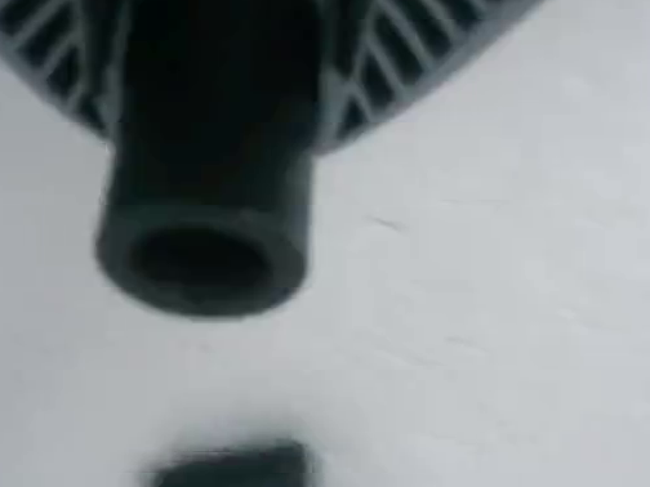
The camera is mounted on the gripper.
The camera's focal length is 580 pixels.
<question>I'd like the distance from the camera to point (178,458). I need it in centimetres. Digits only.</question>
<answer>22</answer>
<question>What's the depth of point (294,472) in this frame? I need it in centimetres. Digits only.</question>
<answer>21</answer>
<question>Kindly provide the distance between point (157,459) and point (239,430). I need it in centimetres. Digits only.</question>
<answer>3</answer>
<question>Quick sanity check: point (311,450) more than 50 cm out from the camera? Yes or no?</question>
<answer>no</answer>
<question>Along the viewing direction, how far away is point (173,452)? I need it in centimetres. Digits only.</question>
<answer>22</answer>
